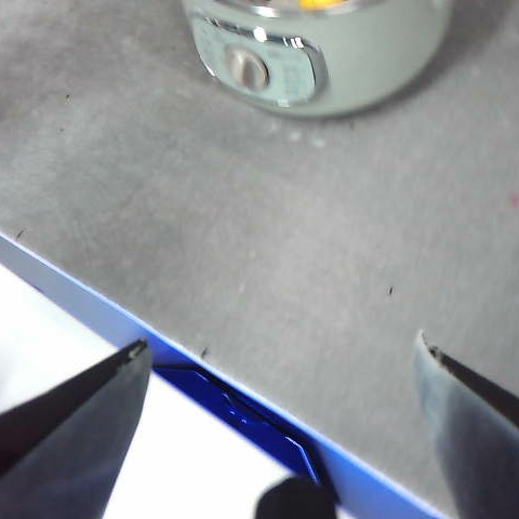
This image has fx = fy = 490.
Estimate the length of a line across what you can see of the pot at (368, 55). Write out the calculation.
Physical span ≈ 20.1 cm
Opposite edges: (199, 59), (430, 59)
Span in the image = 430 - 199 = 231 px
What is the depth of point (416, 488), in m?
0.345
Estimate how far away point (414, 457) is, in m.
0.352
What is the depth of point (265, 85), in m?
0.397
